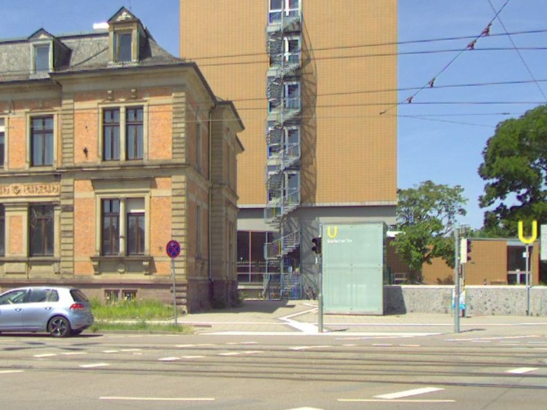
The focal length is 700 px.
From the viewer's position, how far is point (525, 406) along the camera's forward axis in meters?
8.55

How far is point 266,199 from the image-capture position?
59.1 metres

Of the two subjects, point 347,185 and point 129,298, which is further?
point 347,185

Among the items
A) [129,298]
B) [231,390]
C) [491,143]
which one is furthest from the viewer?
[491,143]

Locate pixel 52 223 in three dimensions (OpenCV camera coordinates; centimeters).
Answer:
(-1053, 79, 3224)

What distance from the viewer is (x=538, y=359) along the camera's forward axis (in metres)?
14.3

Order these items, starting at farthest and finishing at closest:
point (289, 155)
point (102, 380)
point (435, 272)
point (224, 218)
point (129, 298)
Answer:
point (435, 272) → point (289, 155) → point (224, 218) → point (129, 298) → point (102, 380)

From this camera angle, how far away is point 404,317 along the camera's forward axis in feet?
99.6

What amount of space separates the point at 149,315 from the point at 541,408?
20.2 m

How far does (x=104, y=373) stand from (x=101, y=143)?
22.0 meters

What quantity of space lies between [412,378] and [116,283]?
71.5 ft

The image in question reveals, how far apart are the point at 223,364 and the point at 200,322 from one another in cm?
1333

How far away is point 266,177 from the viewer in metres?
59.4

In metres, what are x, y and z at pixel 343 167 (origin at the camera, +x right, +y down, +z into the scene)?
(5.38, -2.86, 58.99)

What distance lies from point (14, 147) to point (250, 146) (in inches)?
1133

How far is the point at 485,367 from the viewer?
41.8 feet

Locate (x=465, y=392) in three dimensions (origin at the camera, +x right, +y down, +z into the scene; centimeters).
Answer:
(251, 243, 971)

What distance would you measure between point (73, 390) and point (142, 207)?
2327 cm

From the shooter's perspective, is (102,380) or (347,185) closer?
(102,380)

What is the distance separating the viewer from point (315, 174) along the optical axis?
194 feet

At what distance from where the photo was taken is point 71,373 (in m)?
11.0

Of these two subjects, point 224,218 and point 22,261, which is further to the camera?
point 224,218

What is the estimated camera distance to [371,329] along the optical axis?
24324mm
